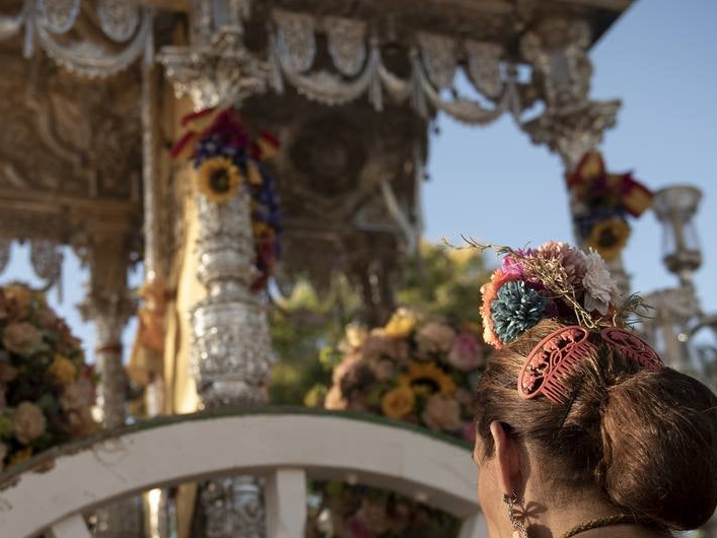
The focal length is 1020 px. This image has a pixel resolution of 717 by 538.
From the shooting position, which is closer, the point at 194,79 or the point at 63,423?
the point at 63,423

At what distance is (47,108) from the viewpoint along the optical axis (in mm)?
9161

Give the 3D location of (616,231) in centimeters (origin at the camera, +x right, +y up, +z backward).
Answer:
(197, 28, -790)

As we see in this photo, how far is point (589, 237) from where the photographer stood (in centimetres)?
796

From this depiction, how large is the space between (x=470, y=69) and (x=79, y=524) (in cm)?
605

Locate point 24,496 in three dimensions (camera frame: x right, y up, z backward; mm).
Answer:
(-1093, -745, -3265)

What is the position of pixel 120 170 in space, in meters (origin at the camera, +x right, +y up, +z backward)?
(-2.30, 0.95, -9.82)

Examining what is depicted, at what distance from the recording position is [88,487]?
3340 millimetres

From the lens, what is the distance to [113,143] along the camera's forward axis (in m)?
9.52

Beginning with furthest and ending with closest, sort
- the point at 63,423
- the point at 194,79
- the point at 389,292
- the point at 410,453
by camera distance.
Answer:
1. the point at 389,292
2. the point at 194,79
3. the point at 63,423
4. the point at 410,453

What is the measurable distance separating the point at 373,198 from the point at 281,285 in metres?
1.39

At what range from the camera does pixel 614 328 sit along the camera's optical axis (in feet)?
6.36

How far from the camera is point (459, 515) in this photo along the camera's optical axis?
3.99 m

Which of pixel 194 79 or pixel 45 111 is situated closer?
pixel 194 79

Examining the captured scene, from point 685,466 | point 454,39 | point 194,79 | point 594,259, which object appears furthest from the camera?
point 454,39

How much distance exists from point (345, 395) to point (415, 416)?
0.50 metres

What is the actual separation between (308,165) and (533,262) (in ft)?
26.3

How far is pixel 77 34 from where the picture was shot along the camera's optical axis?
26.2 ft

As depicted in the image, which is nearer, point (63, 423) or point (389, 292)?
point (63, 423)

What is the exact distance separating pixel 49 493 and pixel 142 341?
4.55 metres

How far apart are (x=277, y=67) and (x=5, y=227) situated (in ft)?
12.4

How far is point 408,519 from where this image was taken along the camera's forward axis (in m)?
5.84

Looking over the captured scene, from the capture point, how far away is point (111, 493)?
3363mm
